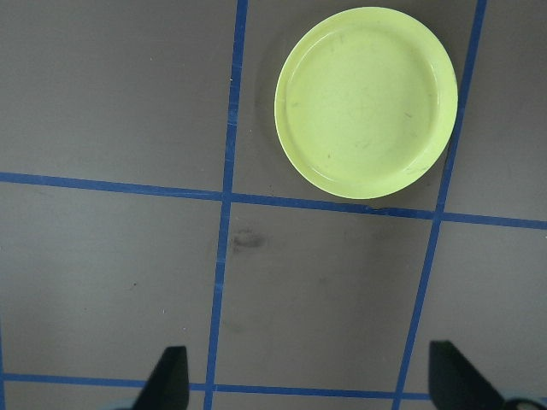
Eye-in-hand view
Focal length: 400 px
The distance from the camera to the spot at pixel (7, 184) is 40 cm.
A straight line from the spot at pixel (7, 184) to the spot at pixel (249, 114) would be 26 cm long.
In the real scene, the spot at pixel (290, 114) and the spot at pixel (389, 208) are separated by 15 cm, point to point.
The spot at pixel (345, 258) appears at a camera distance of 45 cm.
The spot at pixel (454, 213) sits 45 cm from the camera.
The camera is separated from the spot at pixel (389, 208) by 44 cm.
